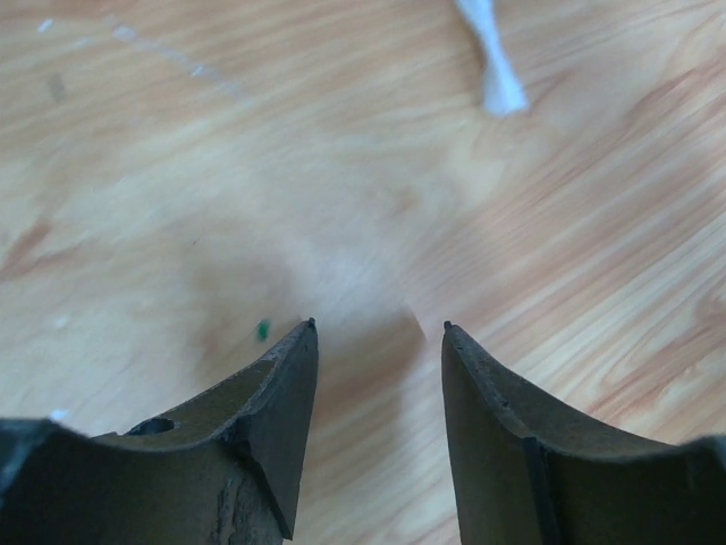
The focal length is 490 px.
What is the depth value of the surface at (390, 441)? Approx. 16.0 cm
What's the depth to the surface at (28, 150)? Approx. 13.6 cm
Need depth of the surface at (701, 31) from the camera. Approx. 20.2 cm
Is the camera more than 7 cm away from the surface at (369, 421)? Yes
